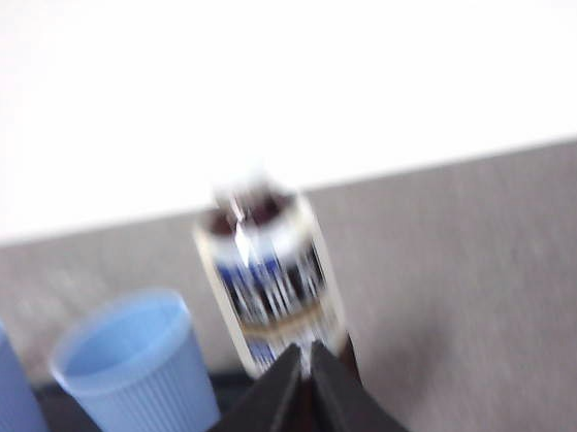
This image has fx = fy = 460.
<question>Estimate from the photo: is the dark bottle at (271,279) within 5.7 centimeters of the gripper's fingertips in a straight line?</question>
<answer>no</answer>
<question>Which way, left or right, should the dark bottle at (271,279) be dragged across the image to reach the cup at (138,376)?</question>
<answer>left</answer>
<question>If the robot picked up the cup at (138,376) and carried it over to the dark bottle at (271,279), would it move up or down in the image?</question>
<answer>up</answer>
